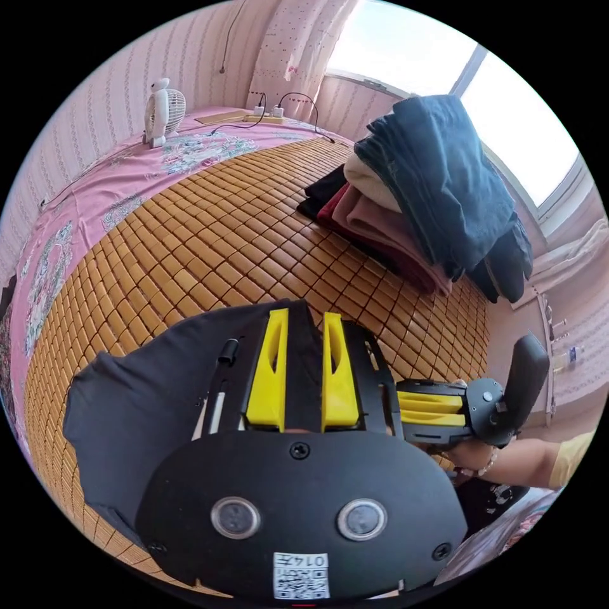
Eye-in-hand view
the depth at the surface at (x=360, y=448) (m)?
0.045
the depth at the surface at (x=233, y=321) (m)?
0.173
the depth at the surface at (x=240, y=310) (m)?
0.179
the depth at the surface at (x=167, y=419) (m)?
0.118
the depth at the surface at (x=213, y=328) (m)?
0.166
